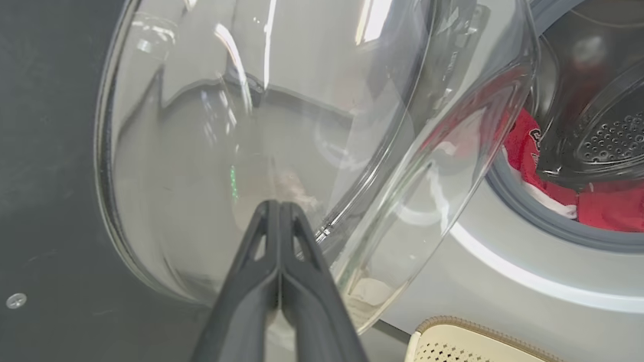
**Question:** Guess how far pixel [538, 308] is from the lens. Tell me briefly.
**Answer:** The picture puts pixel [538, 308] at a depth of 487 millimeters.

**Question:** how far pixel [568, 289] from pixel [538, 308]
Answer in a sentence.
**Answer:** In the real scene, pixel [568, 289] and pixel [538, 308] are separated by 41 millimeters, point to point.

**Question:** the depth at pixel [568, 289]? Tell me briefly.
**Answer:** Pixel [568, 289] sits 476 millimeters from the camera.

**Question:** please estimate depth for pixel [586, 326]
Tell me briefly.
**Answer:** The depth of pixel [586, 326] is 477 millimeters.

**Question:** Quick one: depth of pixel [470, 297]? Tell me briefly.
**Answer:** The camera sees pixel [470, 297] at a depth of 511 millimeters.

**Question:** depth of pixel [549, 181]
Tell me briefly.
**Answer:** The distance from the camera to pixel [549, 181] is 471 millimeters.

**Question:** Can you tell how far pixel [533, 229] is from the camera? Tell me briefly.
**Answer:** The depth of pixel [533, 229] is 455 millimeters.

